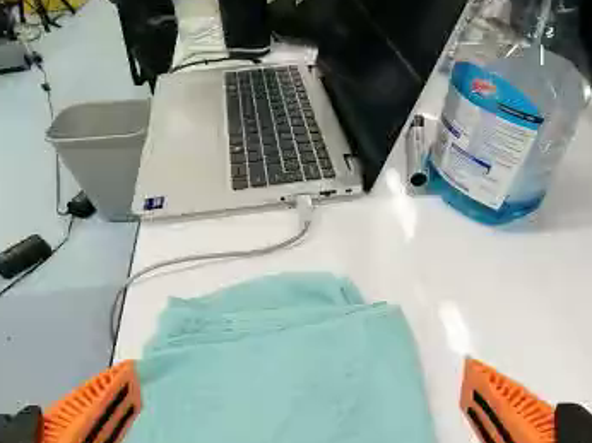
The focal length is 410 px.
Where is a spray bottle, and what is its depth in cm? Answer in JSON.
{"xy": [519, 84], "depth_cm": 28.7}
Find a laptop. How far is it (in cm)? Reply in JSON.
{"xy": [255, 135], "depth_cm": 45.8}
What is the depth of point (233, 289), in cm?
32.5
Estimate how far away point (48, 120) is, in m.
2.196
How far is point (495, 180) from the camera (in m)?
0.331
